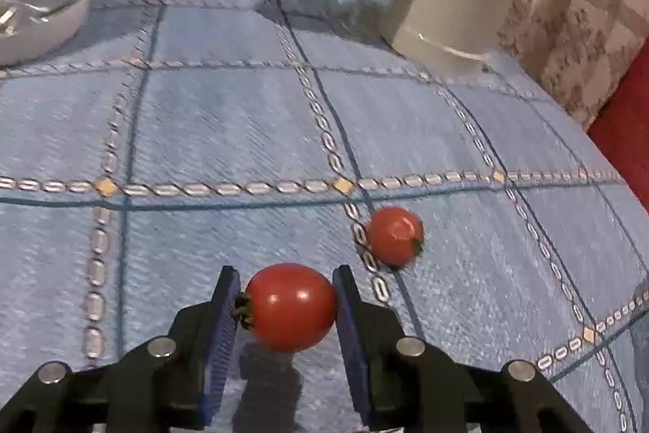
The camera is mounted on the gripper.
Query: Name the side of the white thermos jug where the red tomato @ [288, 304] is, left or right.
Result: Left
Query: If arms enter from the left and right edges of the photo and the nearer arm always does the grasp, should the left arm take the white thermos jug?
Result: No
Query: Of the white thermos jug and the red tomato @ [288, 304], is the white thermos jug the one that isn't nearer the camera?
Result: Yes
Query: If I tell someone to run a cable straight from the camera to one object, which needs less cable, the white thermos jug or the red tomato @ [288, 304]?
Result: The red tomato
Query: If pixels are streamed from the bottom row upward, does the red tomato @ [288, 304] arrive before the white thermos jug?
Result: Yes
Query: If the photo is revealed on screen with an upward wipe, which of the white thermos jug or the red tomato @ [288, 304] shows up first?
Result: The red tomato
